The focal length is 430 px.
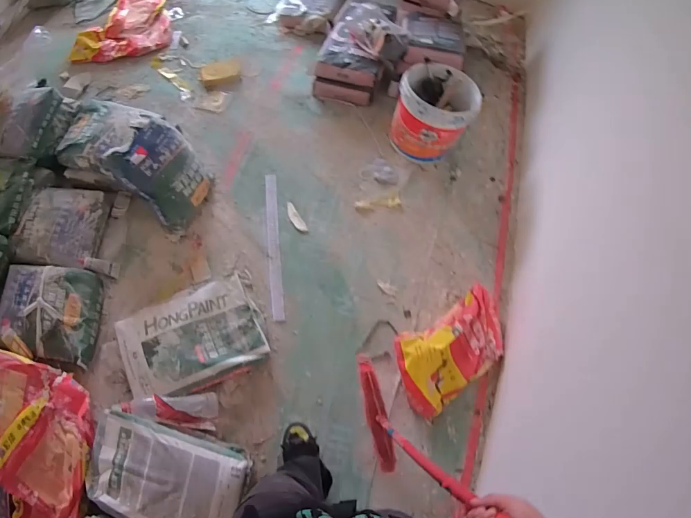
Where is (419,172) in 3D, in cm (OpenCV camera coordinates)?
(31.6, -38.2, 182.0)

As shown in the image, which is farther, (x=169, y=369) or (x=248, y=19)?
(x=248, y=19)

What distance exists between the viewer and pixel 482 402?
4.723 ft

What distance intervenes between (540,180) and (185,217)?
146.7cm

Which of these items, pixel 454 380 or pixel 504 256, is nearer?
pixel 454 380

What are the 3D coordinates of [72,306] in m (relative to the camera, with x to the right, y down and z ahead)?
(-0.999, 0.133, 1.313)

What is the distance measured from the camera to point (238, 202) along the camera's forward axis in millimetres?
1684

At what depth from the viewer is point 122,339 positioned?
1.294 meters

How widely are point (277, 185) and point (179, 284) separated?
1.841ft

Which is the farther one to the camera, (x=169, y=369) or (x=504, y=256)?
(x=504, y=256)

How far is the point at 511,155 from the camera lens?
199.9cm

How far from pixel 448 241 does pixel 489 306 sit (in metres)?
0.331

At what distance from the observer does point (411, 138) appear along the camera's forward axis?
170.6 cm

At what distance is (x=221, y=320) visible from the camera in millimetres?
1381

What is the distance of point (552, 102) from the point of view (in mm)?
1754

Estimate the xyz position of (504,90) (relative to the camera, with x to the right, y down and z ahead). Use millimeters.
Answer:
(881, -998, 2196)

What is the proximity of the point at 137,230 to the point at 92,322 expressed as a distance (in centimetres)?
42.4

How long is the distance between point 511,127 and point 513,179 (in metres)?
0.337

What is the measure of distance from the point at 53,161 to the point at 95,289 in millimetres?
650

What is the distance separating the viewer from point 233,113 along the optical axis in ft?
6.291

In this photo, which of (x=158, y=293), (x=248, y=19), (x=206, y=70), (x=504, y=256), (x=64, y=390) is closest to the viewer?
(x=64, y=390)

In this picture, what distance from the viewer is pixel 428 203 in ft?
5.786

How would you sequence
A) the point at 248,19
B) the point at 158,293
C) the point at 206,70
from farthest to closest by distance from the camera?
the point at 248,19 → the point at 206,70 → the point at 158,293
